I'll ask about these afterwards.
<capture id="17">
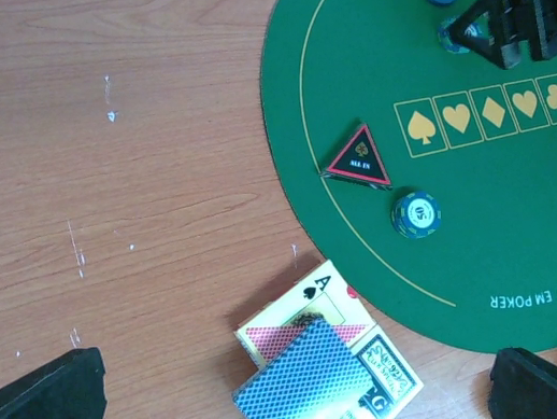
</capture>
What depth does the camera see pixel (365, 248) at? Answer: 36.5 cm
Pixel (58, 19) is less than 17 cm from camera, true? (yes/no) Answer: no
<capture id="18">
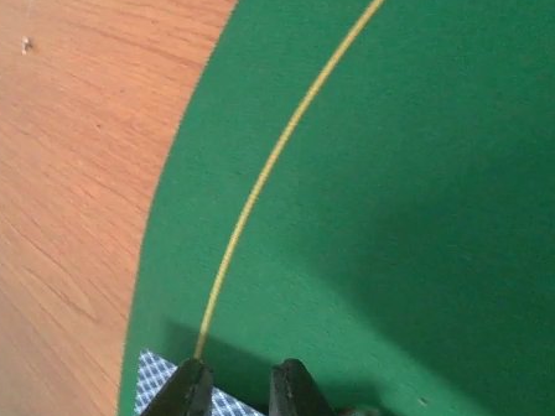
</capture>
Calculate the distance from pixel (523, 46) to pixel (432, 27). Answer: 1.7 cm
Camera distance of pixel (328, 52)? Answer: 11.2 cm
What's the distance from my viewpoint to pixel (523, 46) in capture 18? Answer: 8.8 cm
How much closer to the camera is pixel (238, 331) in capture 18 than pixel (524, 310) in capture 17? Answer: 25.4 cm
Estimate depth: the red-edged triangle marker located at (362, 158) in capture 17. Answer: 37.1 cm
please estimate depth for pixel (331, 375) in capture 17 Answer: 29.9 cm
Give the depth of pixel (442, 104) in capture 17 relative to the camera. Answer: 41.5 cm
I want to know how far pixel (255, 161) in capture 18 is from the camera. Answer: 12.7 cm
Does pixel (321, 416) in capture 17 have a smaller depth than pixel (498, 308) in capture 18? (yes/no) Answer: no
